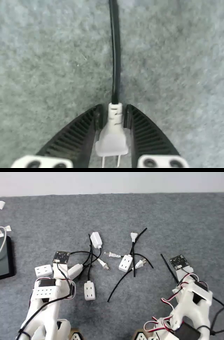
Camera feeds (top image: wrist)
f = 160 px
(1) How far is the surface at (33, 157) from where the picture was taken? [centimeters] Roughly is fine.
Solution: 7 centimeters.
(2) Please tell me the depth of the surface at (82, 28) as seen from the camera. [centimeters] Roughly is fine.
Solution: 10 centimeters.
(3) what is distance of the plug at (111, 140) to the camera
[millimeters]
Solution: 115 millimeters.
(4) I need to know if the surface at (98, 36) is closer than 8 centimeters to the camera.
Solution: No.
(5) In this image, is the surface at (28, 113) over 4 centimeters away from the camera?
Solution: Yes.
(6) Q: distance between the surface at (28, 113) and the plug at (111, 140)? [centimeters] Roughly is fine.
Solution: 6 centimeters.
